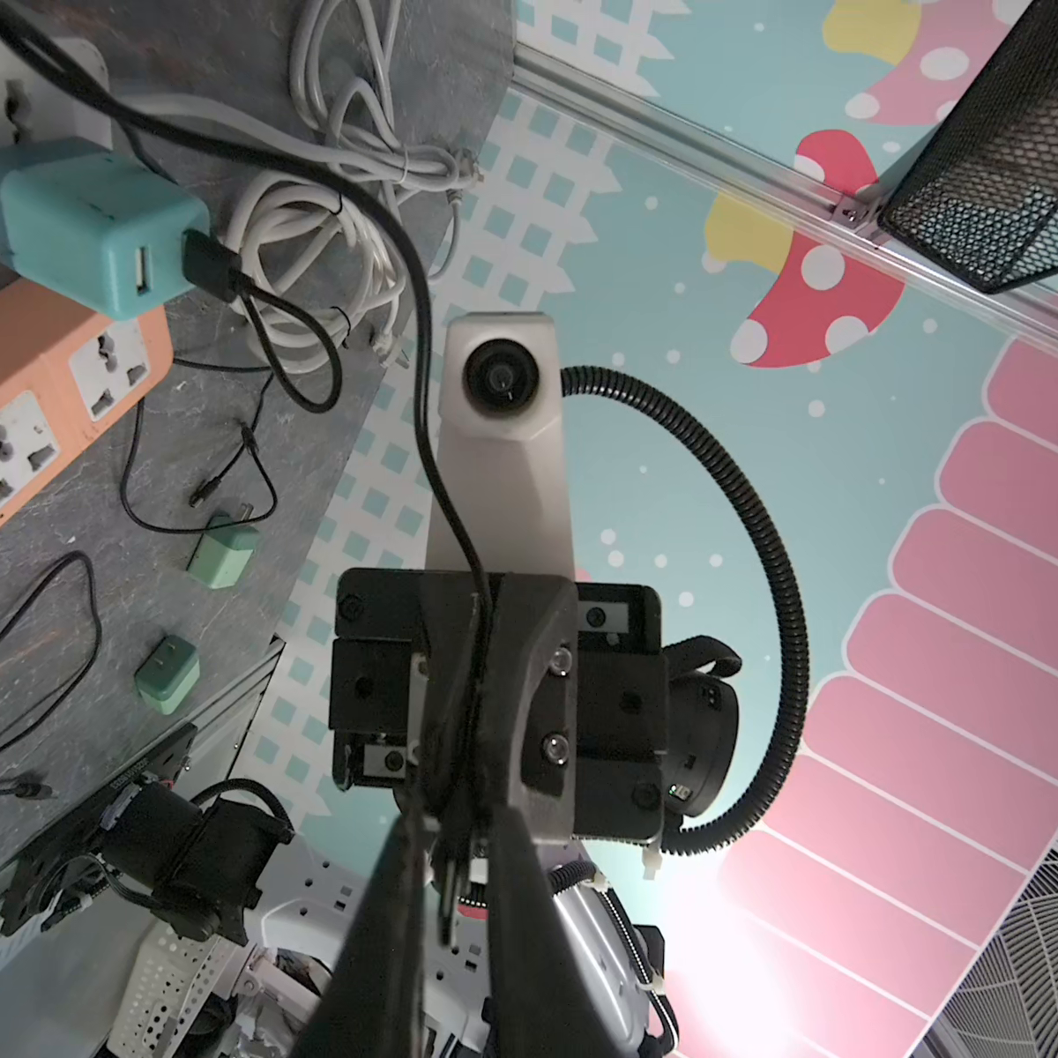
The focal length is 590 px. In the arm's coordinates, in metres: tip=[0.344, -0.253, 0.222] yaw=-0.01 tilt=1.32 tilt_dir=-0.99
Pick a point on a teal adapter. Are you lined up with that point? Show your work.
Teal adapter: at (92, 229)
Going straight down, the gripper lands: left of the picture
Gap right in the picture ≈ 0.076 m
Gap up in the picture ≈ -0.031 m
Picture right, in the arm's axes = (cos(yaw), sin(yaw)) = (cos(-0.01), sin(-0.01)) = (1.000, -0.010)
Picture up, in the arm's axes = (-sin(yaw), cos(yaw)) = (0.010, 1.000)
Move = gap right × picture right + gap up × picture up = 0.076 × (1.000, -0.010) + (-0.031) × (0.010, 1.000) = (0.076, -0.032) m
Target = tip + move = (0.344, -0.253) + (0.076, -0.032) = (0.420, -0.285) m
Length of the move = √(0.076² + (-0.032)²) = 0.082 m
Lined up (within 0.02 m)? 0.082 ≥ 0.02, so no
